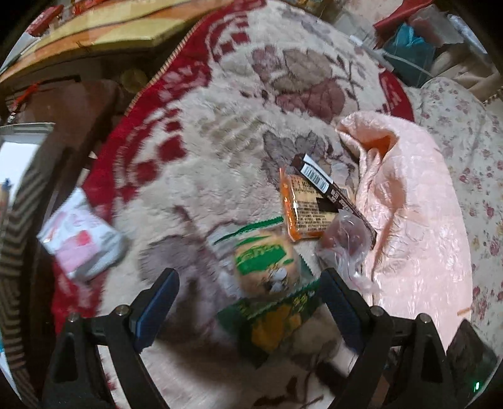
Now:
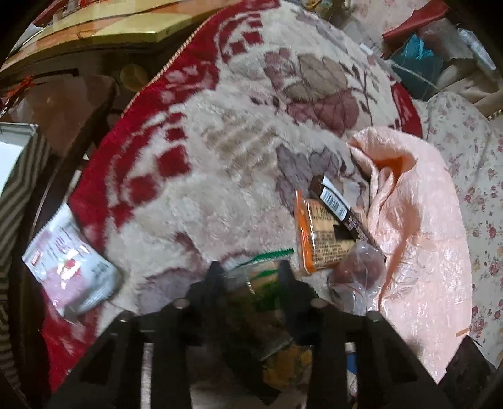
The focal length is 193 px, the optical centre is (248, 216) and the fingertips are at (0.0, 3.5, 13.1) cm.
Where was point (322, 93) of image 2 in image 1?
[308, 84]
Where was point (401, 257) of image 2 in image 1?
[390, 230]
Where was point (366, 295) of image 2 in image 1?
[350, 260]
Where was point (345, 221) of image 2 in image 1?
[328, 194]
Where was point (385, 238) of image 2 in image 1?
[375, 214]
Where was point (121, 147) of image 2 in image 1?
[126, 140]
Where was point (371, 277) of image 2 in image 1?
[353, 242]
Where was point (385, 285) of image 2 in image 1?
[377, 259]
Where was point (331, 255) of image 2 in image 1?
[314, 224]
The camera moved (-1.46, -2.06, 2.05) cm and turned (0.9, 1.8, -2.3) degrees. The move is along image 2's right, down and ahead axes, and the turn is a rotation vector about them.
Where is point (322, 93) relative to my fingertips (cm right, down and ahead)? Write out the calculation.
Same point in image 1: (308, 84)
Lens distortion: too large to triangulate
Depth by eye ≈ 23.0 cm
Right of the camera ≈ 11.0 cm
Down from the camera ≈ -18.3 cm
Offset = (right, down, depth) - fingertips = (11.0, -18.3, 23.0) - (0.0, 3.5, 13.1) = (11.0, -21.8, 9.9) cm
If I closed now, would that point be between the fingertips? no
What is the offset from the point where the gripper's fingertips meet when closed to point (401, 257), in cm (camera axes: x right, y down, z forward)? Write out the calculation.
Same point in image 1: (390, 230)
Lens distortion: too large to triangulate
Depth by eye ≈ 16.6 cm
Right of the camera ≈ 17.5 cm
Down from the camera ≈ 4.6 cm
Offset = (right, down, depth) - fingertips = (17.5, 4.6, 16.6) - (0.0, 3.5, 13.1) = (17.5, 1.1, 3.5) cm
If I closed now, would that point be between the fingertips? no
